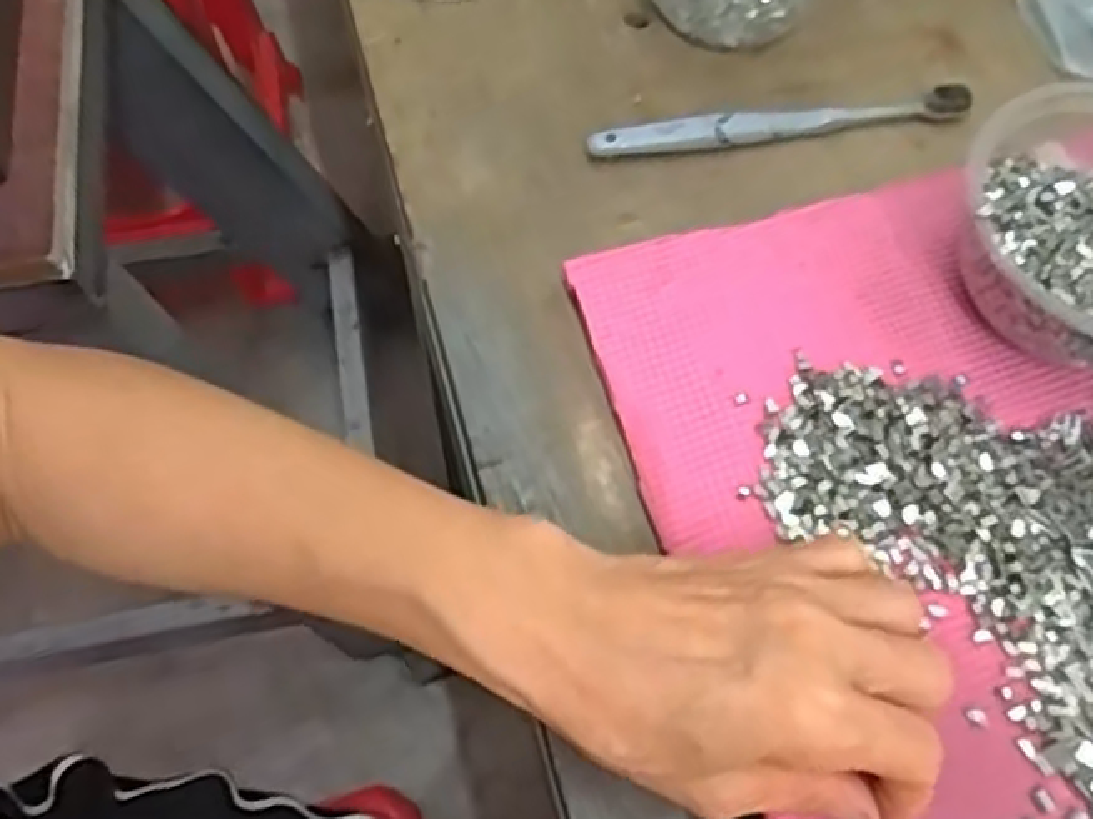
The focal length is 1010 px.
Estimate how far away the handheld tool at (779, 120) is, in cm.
46.8
